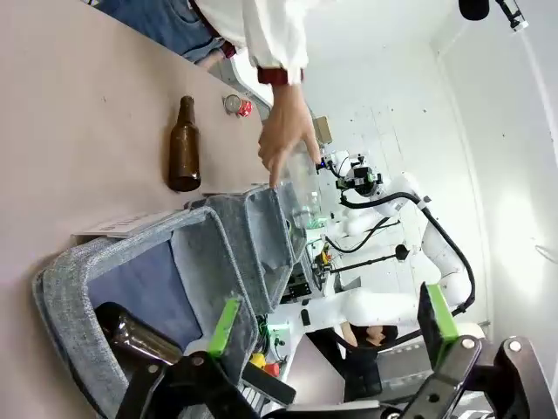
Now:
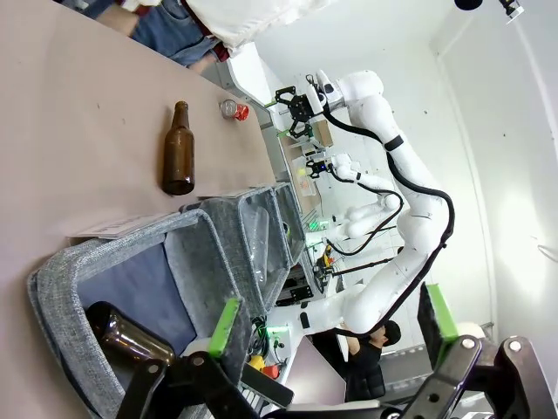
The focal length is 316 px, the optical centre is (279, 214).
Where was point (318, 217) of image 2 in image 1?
[316, 214]
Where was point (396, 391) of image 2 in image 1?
[392, 388]
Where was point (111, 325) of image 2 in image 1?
[120, 327]
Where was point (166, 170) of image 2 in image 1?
[173, 166]
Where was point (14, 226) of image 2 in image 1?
[18, 224]
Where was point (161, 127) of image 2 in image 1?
[167, 121]
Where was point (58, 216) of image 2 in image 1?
[64, 213]
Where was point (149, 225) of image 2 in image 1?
[159, 223]
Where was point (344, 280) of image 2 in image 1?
[342, 277]
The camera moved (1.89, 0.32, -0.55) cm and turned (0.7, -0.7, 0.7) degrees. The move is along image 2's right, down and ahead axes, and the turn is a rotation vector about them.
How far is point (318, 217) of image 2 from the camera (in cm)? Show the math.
In image 1: (316, 214)
Lens distortion: small
Without the rotation = (316, 214) rotated by (-0.7, 0.7, -0.7) degrees = (320, 217)
Disparity in x = 320 - 318 = 2 px, too small to triangulate
Depth by eye ≈ 272.4 cm
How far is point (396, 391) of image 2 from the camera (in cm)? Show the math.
In image 1: (392, 388)
Lens distortion: too large to triangulate
Depth by eye ≈ 315.2 cm
